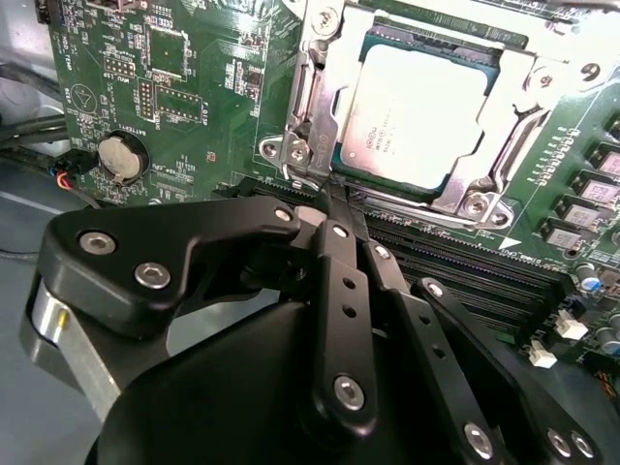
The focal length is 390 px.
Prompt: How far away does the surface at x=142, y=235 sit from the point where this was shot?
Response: About 7.8 centimetres.

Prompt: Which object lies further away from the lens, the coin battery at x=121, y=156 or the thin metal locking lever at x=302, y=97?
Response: The coin battery.

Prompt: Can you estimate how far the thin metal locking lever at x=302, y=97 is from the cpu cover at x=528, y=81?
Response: About 7.1 centimetres.

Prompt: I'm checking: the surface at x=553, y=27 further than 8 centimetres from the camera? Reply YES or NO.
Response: YES.

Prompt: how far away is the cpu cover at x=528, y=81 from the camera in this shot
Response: About 11.6 centimetres.

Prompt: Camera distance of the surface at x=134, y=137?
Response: About 16.8 centimetres.

